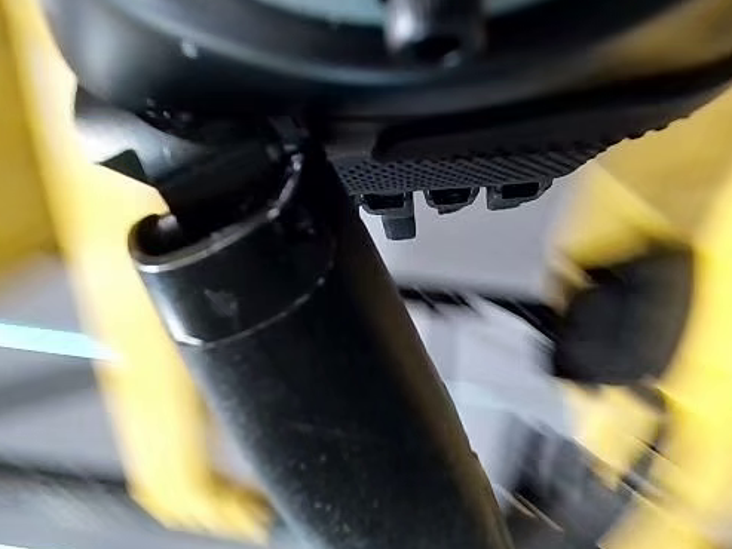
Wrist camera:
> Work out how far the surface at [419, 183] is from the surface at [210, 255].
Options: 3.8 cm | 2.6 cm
3.8 cm
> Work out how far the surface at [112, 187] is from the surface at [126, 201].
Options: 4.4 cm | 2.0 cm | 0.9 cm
0.9 cm
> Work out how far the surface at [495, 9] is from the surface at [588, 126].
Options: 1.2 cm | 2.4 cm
2.4 cm
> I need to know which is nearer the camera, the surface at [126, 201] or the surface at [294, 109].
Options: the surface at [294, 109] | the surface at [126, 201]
the surface at [294, 109]
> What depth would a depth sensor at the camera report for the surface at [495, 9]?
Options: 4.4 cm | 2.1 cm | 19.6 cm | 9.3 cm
4.4 cm
